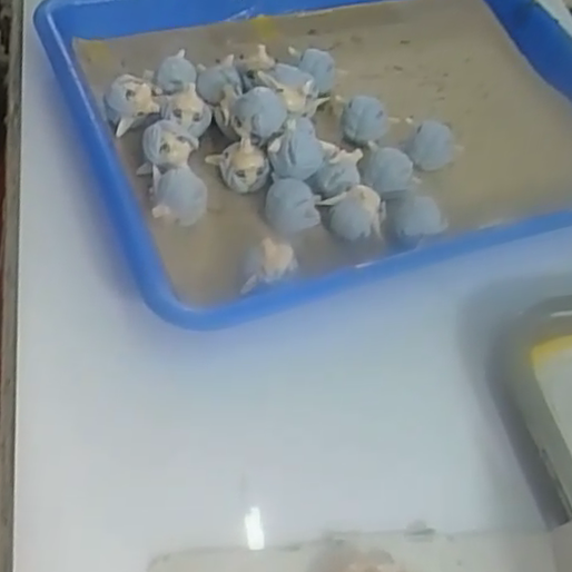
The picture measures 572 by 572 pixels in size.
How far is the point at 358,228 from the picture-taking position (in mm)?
364

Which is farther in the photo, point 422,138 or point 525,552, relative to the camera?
point 422,138

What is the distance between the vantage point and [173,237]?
356 millimetres

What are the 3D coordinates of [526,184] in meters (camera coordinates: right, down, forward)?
(0.142, -0.060, 0.423)

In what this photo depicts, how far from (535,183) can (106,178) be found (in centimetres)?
24.6

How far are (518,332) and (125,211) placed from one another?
19.9cm

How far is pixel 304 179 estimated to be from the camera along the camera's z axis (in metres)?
0.367

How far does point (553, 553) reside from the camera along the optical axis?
29.2cm

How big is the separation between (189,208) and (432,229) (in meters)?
0.123

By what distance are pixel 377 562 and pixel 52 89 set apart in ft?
0.940

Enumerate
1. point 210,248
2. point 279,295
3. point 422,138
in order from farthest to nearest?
point 422,138 → point 210,248 → point 279,295

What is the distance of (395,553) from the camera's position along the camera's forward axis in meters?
0.283

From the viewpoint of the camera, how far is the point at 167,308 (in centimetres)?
31.3

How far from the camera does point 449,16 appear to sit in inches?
20.24

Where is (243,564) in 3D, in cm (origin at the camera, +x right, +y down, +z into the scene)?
(-1.7, 10.8, 27.3)

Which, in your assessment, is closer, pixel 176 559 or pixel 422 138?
pixel 176 559

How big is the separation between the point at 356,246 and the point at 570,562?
0.572 ft

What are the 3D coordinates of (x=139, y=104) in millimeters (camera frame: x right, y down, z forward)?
(-79, -98, 384)

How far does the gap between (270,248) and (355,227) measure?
2.15 inches

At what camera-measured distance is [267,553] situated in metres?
0.278

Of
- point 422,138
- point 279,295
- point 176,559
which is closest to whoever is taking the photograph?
point 176,559

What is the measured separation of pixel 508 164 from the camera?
1.401ft

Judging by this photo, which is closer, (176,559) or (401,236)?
(176,559)
